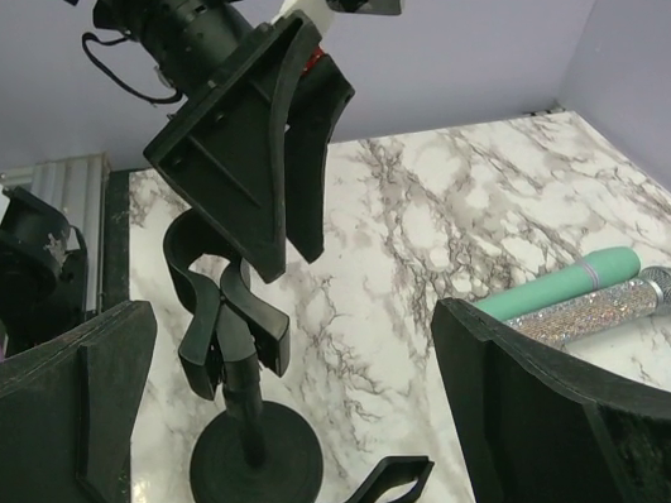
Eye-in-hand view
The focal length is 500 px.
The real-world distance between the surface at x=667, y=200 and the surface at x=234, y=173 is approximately 66.1 centimetres.
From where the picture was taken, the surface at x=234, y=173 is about 23.8 centimetres away.
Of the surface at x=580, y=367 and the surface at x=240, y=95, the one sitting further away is the surface at x=240, y=95.
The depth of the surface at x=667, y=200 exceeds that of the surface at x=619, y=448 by 61.5 centimetres.
